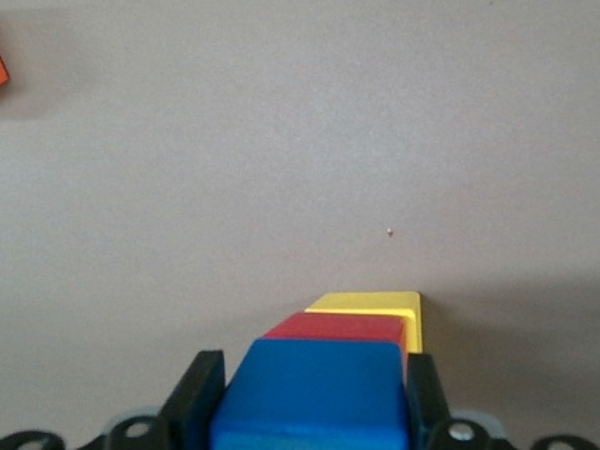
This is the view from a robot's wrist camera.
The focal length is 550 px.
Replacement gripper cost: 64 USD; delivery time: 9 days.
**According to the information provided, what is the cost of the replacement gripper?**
64 USD

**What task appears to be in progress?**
The gripper appears to be grasping or stacking coloured blocks.

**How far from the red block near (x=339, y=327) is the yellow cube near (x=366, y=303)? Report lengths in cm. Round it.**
About 5 centimetres, straight-line.

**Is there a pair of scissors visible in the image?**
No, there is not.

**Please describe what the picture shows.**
A black gripper is positioned around a blue block, with a red block and a yellow block just beyond it on a plain grey surface, and part of an orange object appears at the left edge.

